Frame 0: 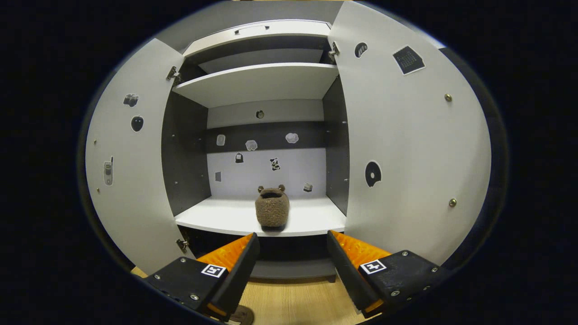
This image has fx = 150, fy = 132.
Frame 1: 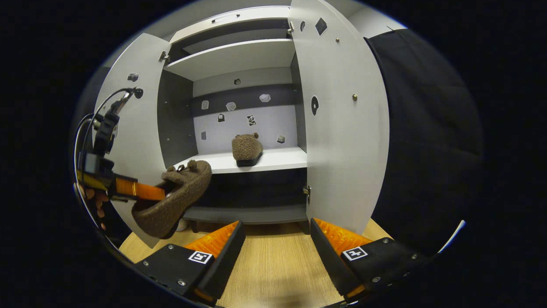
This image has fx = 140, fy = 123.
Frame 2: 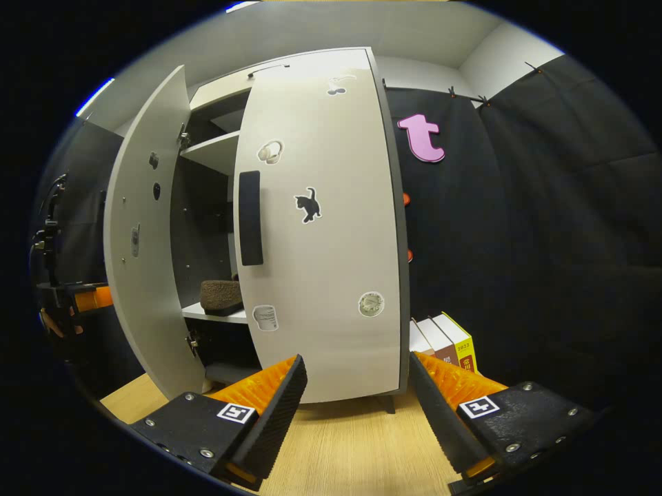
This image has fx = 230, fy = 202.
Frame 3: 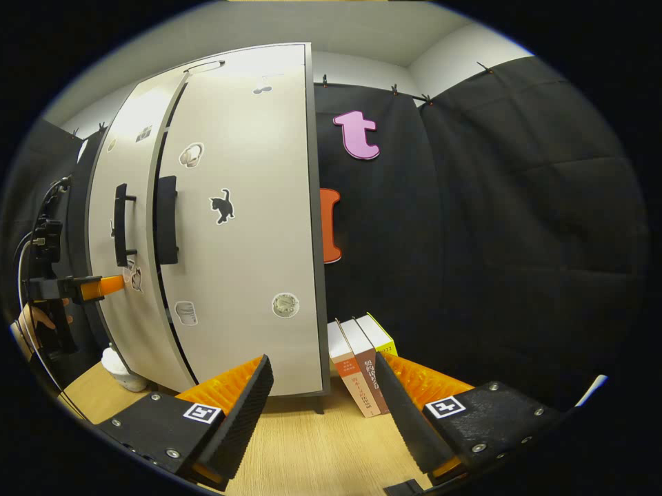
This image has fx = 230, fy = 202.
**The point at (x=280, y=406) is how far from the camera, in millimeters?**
418 mm

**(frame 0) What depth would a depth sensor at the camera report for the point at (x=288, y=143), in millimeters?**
586 mm

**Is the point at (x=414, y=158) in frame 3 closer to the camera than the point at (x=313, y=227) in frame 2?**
no

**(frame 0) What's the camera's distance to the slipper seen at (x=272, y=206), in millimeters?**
311 mm

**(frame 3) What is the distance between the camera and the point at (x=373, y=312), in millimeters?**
916 mm

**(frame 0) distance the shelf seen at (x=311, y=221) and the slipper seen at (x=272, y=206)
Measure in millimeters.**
128 mm

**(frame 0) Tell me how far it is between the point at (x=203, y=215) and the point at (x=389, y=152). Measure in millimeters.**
501 mm

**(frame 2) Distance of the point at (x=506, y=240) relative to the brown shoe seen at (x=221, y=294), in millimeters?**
1056 mm

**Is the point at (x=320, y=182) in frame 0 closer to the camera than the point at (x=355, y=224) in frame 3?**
yes

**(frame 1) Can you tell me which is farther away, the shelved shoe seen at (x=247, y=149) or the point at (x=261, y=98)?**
the point at (x=261, y=98)

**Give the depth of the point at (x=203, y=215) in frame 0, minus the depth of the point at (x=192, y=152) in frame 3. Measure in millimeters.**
63 mm

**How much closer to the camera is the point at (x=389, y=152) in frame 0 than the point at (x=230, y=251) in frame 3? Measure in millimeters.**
185 mm

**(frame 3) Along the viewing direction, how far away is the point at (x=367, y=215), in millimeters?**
905 mm

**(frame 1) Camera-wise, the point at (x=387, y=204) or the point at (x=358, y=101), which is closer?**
the point at (x=358, y=101)

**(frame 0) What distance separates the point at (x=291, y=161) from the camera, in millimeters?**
593 mm

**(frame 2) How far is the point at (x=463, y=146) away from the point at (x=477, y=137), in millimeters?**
121 mm

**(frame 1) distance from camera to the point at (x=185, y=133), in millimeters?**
557 mm

